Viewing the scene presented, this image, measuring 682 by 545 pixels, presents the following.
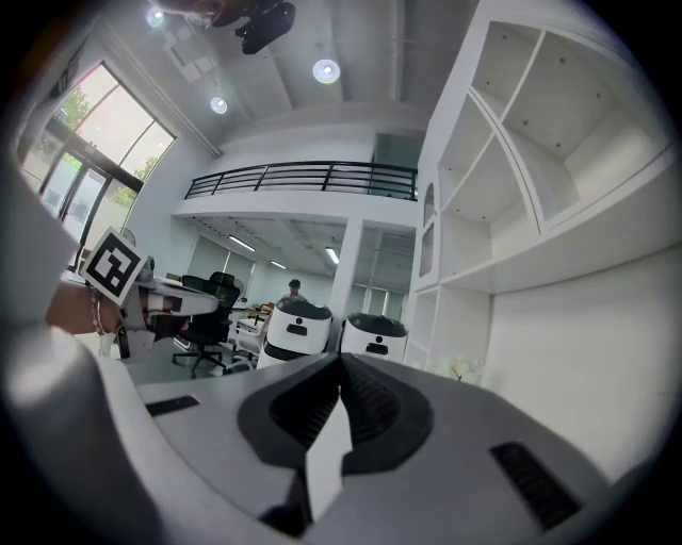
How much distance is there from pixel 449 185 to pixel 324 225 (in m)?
2.681

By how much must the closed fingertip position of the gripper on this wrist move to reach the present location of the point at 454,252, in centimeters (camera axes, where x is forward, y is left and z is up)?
(44.0, -42.6, 13.4)

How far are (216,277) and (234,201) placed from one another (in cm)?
179.4

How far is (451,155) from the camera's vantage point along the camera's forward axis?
1.911 feet

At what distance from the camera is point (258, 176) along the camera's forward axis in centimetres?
291.8

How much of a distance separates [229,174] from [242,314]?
4.656m

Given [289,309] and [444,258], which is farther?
[289,309]

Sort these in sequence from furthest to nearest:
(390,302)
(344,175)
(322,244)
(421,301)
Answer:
(390,302), (322,244), (344,175), (421,301)

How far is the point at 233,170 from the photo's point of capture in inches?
121.16

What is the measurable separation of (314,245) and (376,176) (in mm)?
2082

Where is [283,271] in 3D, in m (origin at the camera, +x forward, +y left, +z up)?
(5.940, 2.389, 0.064)

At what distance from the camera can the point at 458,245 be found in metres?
0.551

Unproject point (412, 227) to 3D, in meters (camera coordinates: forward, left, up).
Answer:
(2.080, -0.931, 0.645)

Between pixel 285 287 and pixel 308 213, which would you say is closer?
pixel 308 213

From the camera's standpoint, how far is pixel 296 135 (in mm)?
3217

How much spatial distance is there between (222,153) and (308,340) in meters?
6.109

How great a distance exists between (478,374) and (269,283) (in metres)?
6.540

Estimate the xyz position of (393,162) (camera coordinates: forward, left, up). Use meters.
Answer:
(3.606, -1.254, 2.924)

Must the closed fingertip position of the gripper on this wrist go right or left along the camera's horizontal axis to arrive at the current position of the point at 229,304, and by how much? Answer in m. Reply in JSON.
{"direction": "left", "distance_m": 1.441}

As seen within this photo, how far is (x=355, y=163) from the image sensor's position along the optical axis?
2.640 m

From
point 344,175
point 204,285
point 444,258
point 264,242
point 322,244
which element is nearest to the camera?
point 444,258

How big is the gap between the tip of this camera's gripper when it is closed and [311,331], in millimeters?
1228

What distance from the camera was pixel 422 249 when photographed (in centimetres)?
79.6

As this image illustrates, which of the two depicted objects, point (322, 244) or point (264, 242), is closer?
point (322, 244)

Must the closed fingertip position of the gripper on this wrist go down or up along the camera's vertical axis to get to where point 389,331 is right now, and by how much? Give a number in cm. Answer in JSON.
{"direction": "down", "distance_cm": 39.1}

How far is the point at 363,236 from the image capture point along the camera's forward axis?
9.858 ft

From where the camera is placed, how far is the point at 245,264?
5839 mm
